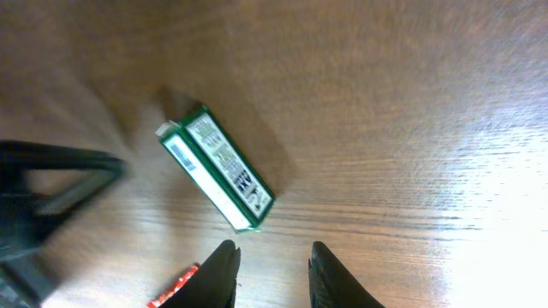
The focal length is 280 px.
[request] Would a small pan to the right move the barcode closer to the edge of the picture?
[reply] Yes.
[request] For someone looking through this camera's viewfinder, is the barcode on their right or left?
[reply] Left.
